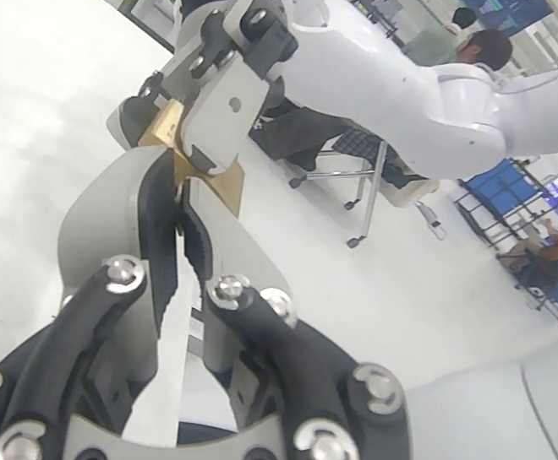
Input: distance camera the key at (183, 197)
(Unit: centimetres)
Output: 11.8 centimetres
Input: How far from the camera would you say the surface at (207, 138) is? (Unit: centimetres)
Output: 13.6 centimetres
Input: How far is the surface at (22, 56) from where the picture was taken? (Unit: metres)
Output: 0.344 metres
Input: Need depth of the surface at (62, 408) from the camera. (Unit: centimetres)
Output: 6.3 centimetres
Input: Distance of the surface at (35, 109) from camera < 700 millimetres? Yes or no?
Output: yes
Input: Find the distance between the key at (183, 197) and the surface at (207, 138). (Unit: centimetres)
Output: 2.9 centimetres
